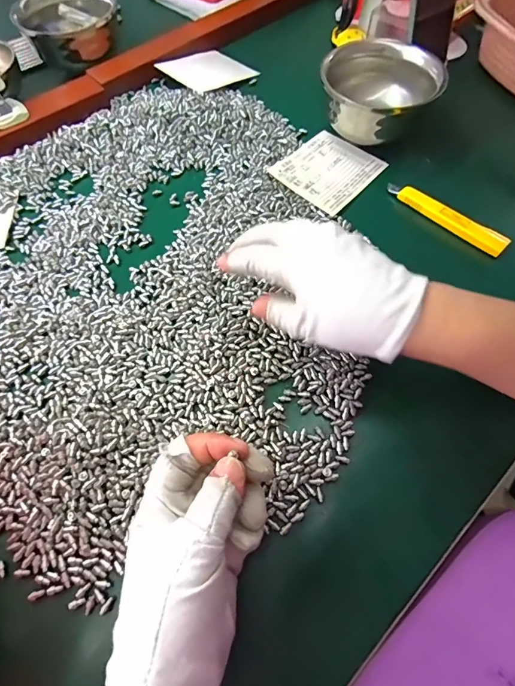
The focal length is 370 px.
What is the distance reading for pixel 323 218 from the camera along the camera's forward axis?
37.4 cm

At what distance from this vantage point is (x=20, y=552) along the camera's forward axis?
0.795 feet

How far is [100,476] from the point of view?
25.9 cm

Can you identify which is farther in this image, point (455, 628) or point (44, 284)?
point (44, 284)

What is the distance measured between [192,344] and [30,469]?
148mm

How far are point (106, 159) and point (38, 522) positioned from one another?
1.210 ft

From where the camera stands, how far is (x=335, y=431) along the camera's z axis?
27.7 centimetres

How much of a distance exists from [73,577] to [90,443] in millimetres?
83

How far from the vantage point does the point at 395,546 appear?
0.298m

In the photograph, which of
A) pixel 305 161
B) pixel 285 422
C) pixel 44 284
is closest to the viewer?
pixel 285 422

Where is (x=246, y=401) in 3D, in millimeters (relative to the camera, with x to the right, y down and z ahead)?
(-9, 46, 288)

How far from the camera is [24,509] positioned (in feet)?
0.828

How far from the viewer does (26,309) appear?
0.329 m

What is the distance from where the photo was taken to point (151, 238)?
1.203 ft

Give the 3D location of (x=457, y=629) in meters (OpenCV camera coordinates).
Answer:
(0.114, 0.164, 0.213)

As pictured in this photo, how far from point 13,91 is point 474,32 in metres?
0.608

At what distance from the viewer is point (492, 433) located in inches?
11.21

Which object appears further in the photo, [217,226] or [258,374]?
[217,226]

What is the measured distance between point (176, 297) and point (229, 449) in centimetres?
16.8

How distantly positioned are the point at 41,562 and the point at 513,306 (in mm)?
357

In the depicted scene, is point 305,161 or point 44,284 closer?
point 44,284

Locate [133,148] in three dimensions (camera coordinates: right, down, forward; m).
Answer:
(-0.141, -0.221, 0.416)

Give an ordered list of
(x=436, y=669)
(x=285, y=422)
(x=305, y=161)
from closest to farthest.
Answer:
(x=436, y=669) < (x=285, y=422) < (x=305, y=161)
